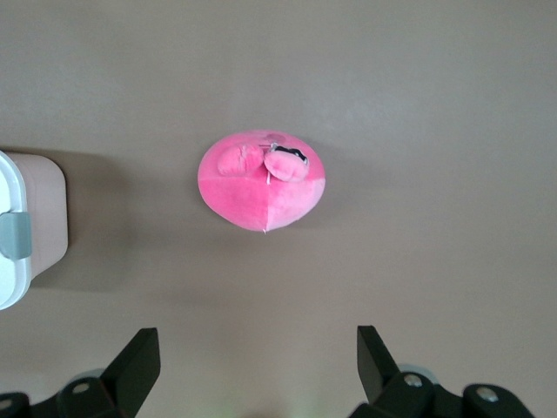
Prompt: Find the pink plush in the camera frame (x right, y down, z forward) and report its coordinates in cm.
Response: (-2.6, -4.1, 42.6)

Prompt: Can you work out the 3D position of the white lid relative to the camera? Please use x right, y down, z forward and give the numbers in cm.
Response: (-36.9, 8.3, 46.2)

